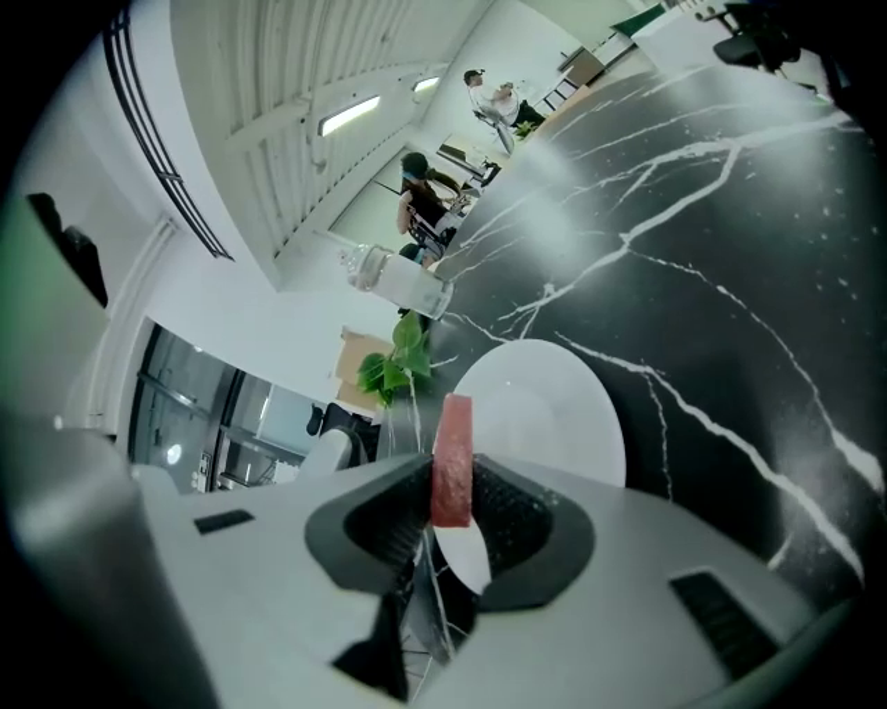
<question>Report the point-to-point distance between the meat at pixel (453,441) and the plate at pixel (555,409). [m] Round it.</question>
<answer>0.05</answer>
